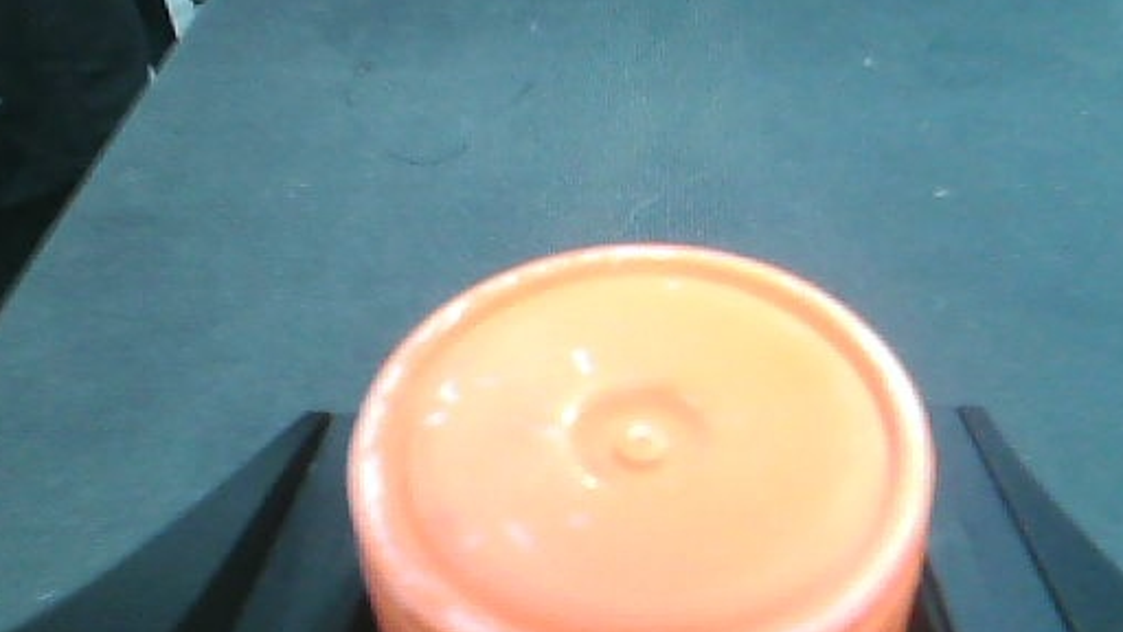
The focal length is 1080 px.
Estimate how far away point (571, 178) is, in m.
0.53
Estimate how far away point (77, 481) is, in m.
0.40
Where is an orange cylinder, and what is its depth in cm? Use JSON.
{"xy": [643, 461], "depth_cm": 8.9}
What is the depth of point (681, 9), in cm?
65.1
